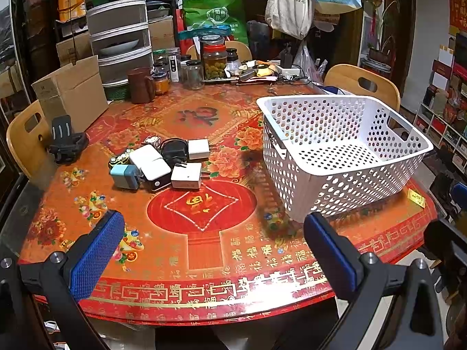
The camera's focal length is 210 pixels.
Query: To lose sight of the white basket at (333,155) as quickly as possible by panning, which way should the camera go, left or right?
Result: left
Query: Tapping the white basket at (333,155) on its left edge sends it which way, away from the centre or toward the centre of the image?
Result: away from the centre
